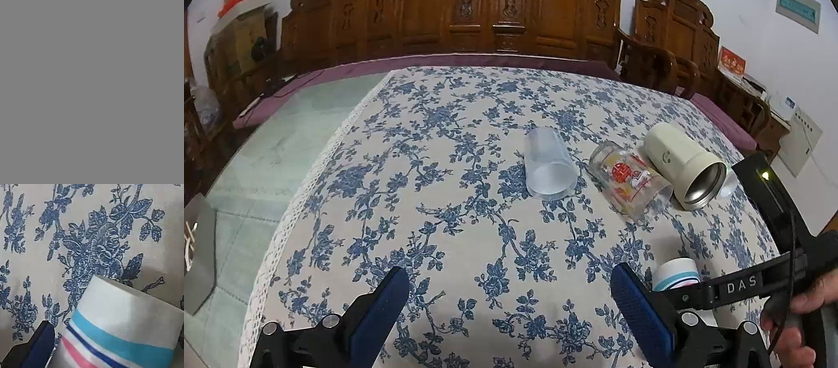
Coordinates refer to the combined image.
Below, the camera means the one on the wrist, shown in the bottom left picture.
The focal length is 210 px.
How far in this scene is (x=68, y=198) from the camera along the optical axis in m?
0.167

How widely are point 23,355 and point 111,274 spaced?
0.268 ft

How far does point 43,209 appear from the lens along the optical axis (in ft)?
0.600

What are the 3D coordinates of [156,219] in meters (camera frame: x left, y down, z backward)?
(-0.041, -0.037, -0.130)

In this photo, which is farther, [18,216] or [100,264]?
[18,216]

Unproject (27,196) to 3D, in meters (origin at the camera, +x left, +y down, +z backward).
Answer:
(0.066, -0.078, -0.196)

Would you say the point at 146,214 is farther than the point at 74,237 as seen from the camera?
No

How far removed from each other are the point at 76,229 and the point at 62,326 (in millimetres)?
76

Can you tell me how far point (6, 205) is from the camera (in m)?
0.216

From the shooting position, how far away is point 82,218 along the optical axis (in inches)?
6.28

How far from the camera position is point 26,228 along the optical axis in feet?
0.634

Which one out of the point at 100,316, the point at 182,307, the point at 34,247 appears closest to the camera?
the point at 100,316

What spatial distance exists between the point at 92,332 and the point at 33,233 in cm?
13.0

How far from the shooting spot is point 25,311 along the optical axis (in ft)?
0.621

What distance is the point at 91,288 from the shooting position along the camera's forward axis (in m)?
0.098

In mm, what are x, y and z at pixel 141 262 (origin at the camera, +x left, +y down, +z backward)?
(-32, -8, -134)

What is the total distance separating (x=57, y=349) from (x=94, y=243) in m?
0.082

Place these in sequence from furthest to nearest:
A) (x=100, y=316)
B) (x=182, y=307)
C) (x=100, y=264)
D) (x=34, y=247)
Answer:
(x=34, y=247)
(x=100, y=264)
(x=182, y=307)
(x=100, y=316)

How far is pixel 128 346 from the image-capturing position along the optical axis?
0.276 ft

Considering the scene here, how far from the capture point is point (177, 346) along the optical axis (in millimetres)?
120

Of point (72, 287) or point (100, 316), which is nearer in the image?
point (100, 316)

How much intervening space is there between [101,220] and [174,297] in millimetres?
75

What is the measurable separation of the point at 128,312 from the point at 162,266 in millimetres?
56
